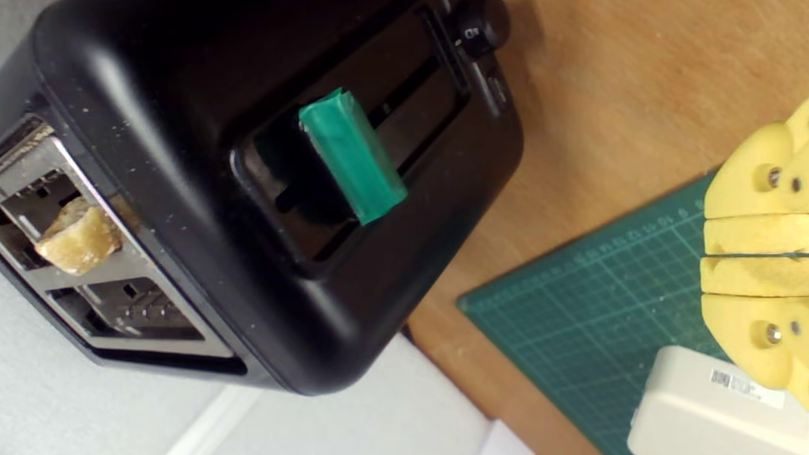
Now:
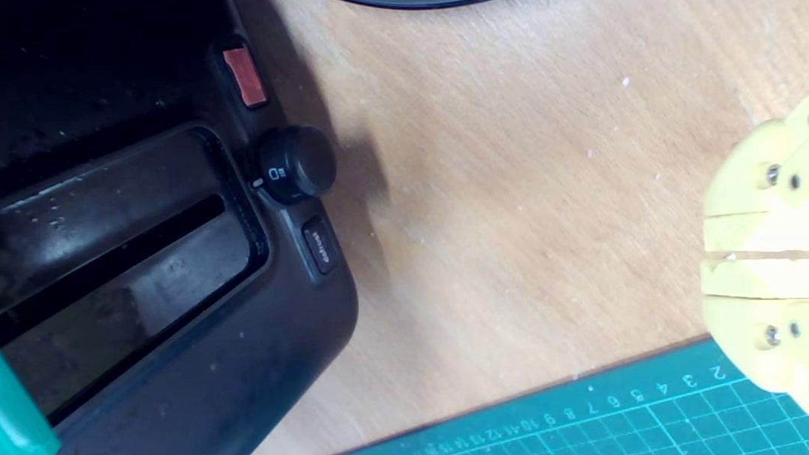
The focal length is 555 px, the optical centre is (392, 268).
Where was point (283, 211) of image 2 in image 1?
[474, 63]
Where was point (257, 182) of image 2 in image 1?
[457, 42]
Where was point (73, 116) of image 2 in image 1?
[360, 5]
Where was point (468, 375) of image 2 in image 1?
[612, 188]
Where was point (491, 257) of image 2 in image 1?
[634, 82]
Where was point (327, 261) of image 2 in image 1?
[504, 101]
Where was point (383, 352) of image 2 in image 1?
[538, 182]
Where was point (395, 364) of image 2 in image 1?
[548, 190]
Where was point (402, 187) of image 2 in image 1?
[556, 34]
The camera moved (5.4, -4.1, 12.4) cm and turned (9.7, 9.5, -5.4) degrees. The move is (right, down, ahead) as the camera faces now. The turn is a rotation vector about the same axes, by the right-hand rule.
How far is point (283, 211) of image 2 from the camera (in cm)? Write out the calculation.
Match in image 1: (474, 63)
Lens distortion: small
Without the rotation = (474, 63) rotated by (-9.7, -9.5, 5.4) degrees = (393, 170)
Parallax in x = 393 - 283 = 110 px
Pixels from centre = 393 - 392 = 1 px
Depth = (focal length * move right - pixels from centre * move ahead) / parallax = (555 * 5.4 - 1 * 12.4) / 110 = (2997 - 12.4) / 110 = 2984.6 / 110 = 27.1 cm
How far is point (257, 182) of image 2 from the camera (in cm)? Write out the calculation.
Match in image 1: (457, 42)
Lens distortion: small
Without the rotation = (457, 42) rotated by (-9.7, -9.5, 5.4) degrees = (379, 149)
Parallax in x = 379 - 257 = 122 px
Pixels from centre = 379 - 392 = -13 px
Depth = (focal length * move right - pixels from centre * move ahead) / parallax = (555 * 5.4 - (-13) * 12.4) / 122 = (2997 - (-161.2)) / 122 = 3158.2 / 122 = 25.9 cm
